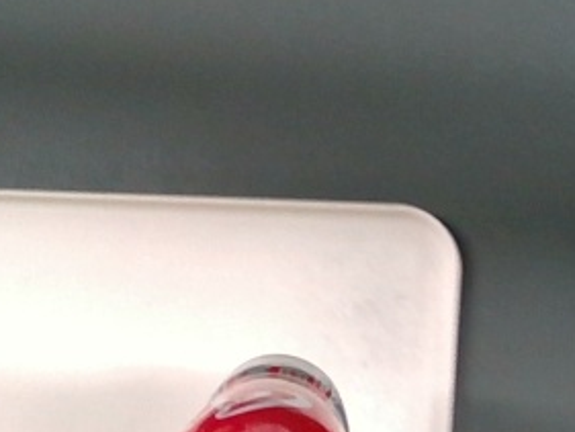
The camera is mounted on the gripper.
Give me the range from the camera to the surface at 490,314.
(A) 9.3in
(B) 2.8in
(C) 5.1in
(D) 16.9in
(D) 16.9in
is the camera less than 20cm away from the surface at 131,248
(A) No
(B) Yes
(A) No
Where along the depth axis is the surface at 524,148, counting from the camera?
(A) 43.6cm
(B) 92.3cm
(A) 43.6cm
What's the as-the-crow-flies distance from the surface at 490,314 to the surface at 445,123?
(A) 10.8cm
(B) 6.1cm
(A) 10.8cm
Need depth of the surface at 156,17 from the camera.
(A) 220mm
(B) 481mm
(B) 481mm
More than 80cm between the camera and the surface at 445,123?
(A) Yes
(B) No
(B) No
